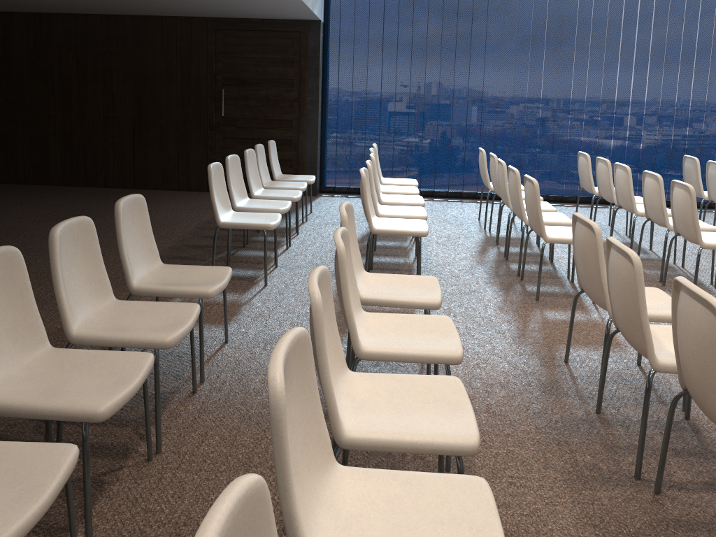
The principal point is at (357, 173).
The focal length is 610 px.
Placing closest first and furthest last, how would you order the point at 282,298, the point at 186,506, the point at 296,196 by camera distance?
the point at 186,506 < the point at 282,298 < the point at 296,196

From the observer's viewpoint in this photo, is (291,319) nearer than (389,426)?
No

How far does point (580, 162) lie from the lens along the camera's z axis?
7.02 meters

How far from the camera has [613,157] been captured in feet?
28.4

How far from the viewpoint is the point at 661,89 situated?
28.0 feet

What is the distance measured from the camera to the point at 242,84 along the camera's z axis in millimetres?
8640

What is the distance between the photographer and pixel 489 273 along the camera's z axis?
5.19 metres

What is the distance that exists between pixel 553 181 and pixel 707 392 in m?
7.04

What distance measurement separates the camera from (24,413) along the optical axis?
1928 mm

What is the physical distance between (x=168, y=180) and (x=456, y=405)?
747 cm

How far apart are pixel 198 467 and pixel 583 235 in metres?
2.07

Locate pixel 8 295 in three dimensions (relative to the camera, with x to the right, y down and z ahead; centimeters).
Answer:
(-127, 44, 222)

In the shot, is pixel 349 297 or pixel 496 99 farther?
pixel 496 99

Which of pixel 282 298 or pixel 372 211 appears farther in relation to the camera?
pixel 372 211

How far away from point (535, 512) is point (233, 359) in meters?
1.78

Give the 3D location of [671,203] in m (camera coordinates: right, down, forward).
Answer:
(2.49, 0.24, 4.87)

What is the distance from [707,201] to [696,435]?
691 centimetres

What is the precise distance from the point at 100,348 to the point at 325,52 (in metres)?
5.95

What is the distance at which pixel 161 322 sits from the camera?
2.69m

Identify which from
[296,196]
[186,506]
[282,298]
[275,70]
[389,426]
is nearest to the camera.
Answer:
[389,426]

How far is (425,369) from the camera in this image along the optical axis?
3336mm

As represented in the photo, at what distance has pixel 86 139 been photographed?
28.9 feet

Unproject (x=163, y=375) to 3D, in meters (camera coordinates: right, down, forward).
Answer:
(-1.00, 1.04, 3.17)
